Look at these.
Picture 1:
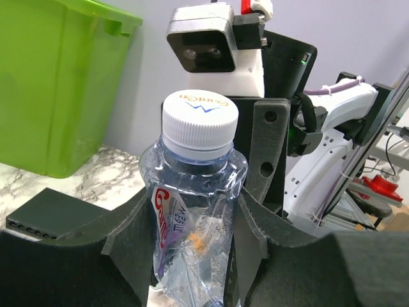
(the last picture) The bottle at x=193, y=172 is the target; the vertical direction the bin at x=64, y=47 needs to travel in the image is down.
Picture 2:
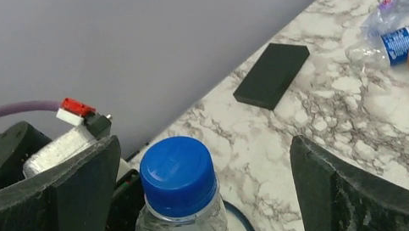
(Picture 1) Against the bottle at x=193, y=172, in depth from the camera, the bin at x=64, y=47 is farther.
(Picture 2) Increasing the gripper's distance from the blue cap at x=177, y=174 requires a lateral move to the right.
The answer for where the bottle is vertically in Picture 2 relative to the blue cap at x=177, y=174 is down.
